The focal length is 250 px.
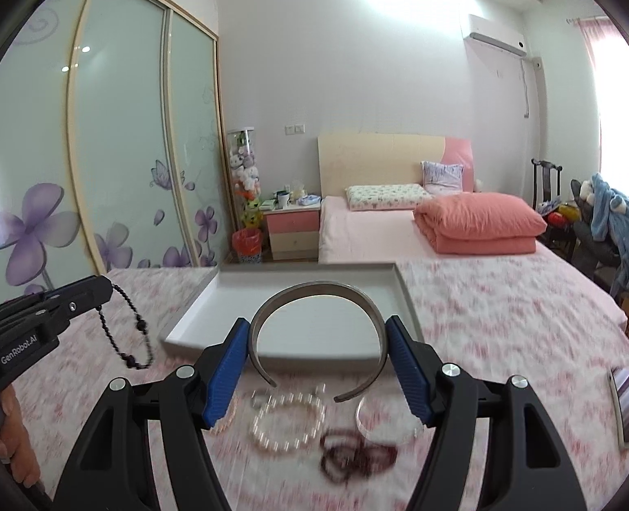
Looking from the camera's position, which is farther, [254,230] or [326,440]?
[254,230]

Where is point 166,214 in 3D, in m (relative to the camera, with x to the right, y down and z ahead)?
(-0.924, -0.254, 1.368)

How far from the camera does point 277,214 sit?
6.652 feet

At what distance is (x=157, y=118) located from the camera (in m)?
1.160

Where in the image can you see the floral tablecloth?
[502, 318]

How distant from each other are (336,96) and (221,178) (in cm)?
127.8

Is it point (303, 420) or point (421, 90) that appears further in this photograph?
point (421, 90)

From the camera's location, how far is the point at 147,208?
117.8 centimetres

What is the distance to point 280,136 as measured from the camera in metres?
2.085

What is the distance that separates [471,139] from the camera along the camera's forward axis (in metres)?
1.944

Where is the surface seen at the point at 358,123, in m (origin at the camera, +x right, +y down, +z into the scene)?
(0.391, -1.178, 1.999)

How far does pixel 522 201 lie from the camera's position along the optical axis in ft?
3.441

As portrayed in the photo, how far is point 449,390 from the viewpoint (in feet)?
0.208

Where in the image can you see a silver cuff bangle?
(315, 291)

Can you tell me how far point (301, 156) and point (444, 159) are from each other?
132.7cm

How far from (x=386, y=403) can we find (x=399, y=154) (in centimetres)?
220.0

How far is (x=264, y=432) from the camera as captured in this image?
0.191 m

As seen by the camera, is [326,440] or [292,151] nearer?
[326,440]

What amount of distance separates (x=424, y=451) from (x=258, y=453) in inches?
5.80
